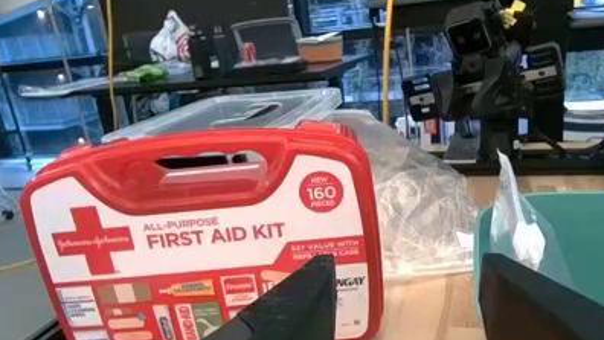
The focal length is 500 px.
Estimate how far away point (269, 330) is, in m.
0.070
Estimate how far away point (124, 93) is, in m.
2.387
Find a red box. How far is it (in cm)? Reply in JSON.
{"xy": [168, 238], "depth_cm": 35.3}
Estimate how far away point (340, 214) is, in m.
0.338
